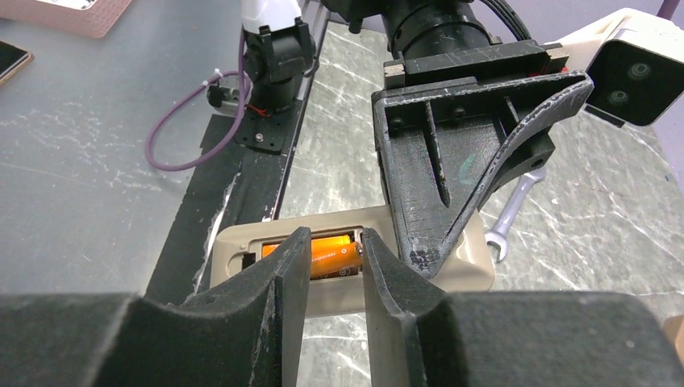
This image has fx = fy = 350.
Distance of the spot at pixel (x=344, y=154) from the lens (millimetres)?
547 millimetres.
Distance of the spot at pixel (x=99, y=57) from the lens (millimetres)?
552 millimetres.
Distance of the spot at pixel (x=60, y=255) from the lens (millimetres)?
401 millimetres.
